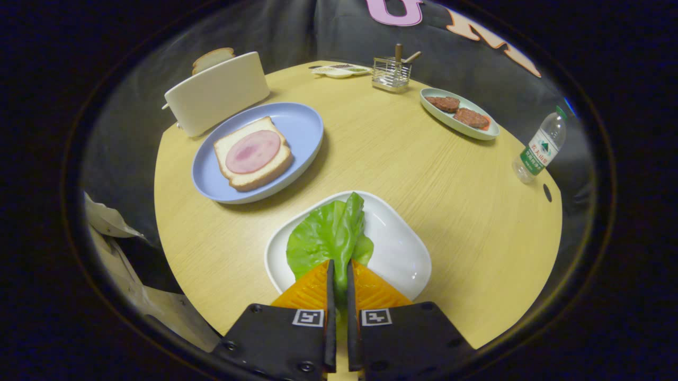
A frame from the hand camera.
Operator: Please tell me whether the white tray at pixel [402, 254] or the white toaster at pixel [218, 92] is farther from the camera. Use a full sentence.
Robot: Between the white tray at pixel [402, 254] and the white toaster at pixel [218, 92], the object deeper in the scene is the white toaster.
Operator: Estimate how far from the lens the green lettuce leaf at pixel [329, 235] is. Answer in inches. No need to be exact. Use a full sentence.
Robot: The green lettuce leaf at pixel [329, 235] has a depth from the camera of 6 inches.
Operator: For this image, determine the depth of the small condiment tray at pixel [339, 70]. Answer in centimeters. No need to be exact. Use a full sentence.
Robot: The small condiment tray at pixel [339, 70] has a depth from the camera of 41 centimeters.
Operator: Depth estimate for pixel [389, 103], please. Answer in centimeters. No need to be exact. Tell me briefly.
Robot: Pixel [389, 103] lies at roughly 31 centimeters from the camera.
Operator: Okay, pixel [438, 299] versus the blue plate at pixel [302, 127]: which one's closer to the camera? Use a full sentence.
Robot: Out of pixel [438, 299] and the blue plate at pixel [302, 127], closest to the camera is pixel [438, 299].
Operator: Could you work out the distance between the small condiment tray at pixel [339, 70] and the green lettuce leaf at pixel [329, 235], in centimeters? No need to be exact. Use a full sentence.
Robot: A straight line from the small condiment tray at pixel [339, 70] to the green lettuce leaf at pixel [329, 235] would be 57 centimeters long.
